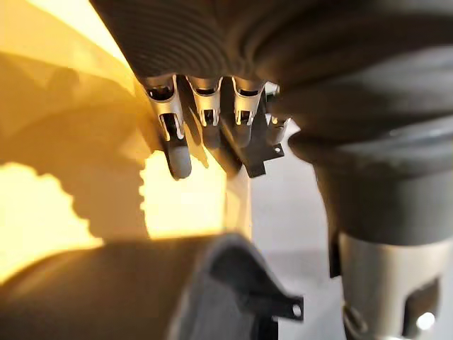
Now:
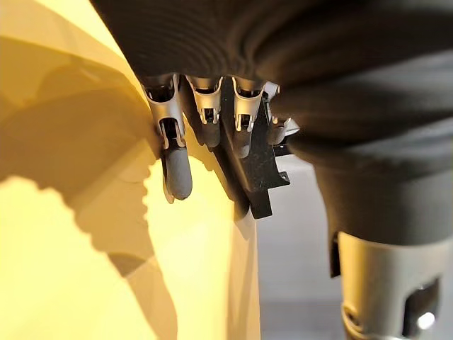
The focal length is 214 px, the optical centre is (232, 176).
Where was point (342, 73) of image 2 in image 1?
on the gripper
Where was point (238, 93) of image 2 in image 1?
on the gripper
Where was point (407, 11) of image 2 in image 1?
on the gripper
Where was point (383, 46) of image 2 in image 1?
on the gripper
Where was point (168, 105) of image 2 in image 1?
on the gripper
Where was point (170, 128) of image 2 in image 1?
on the gripper
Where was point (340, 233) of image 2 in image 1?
on the gripper
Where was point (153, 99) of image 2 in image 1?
on the gripper
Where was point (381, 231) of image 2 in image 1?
on the gripper
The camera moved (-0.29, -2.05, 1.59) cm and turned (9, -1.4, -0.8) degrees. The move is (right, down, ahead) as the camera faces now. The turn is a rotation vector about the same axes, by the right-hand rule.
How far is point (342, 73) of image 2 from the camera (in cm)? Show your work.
Match in image 1: it moves with the camera, so can't triangulate
Depth by eye ≈ 4.3 cm
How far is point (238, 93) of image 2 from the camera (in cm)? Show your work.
Match in image 1: it moves with the camera, so can't triangulate
Depth by eye ≈ 12.3 cm
